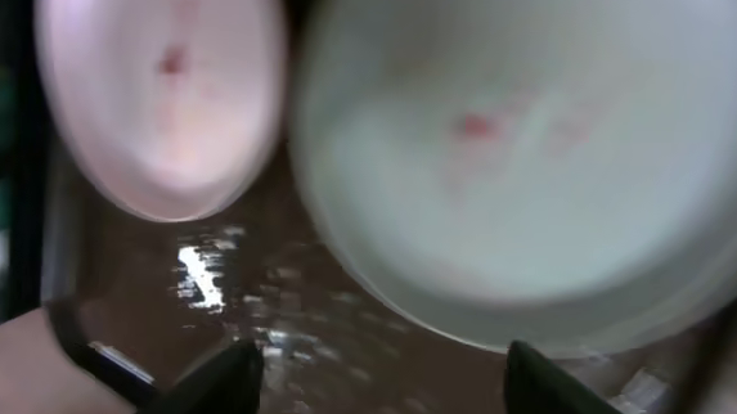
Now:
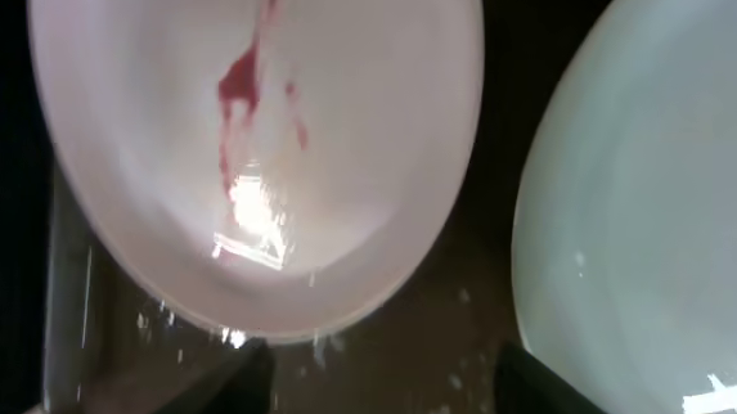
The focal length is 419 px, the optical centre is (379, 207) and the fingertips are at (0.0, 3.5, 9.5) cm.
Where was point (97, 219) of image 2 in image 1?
[86, 155]
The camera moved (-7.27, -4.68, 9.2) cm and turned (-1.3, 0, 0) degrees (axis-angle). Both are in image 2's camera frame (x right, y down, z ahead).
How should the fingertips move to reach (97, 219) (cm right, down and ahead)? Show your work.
Match in image 1: (86, 155)
Lens distortion: small
Without the rotation = (86, 155) rotated by (1.3, 0, 0) degrees = (85, 145)
Disparity in y = 145 - 219 = -74 px
Pixels from centre = 145 - 207 = -62 px
Depth = (focal length · move down - pixels from centre · move ahead) / disparity = (419 · (-4.68) - (-62) · 9.2) / (-74) = (-1960.92 - (-570.4)) / (-74) = -1390.52 / (-74) = 18.8 cm
Right of the camera ≈ -12.8 cm
Down from the camera ≈ 0.5 cm
Offset = (right, down, depth) - fingertips = (-12.8, 0.5, 18.8) - (0.0, 3.5, 9.5) = (-12.8, -3.0, 9.3) cm
Between the fingers? no
